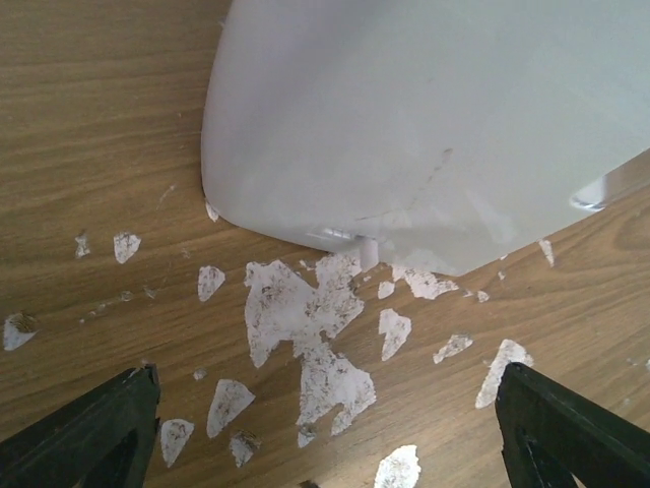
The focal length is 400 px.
Pixel (404, 201) lies at roughly 10.2 centimeters from the camera.
In camera coordinates, pixel (289, 380) has a depth of 12.9 centimeters.
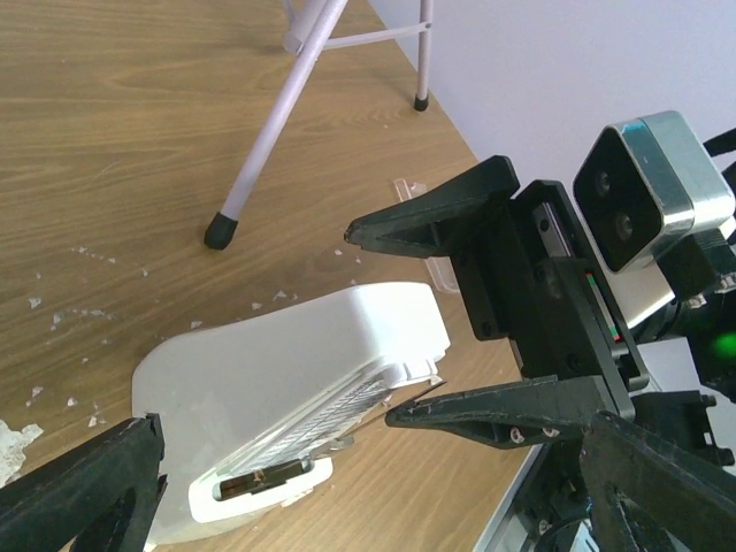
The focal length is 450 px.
Pixel (533, 278) lies at roughly 19.8 centimeters from the camera.
In camera coordinates, pixel (458, 459) has a depth of 39.8 centimeters.
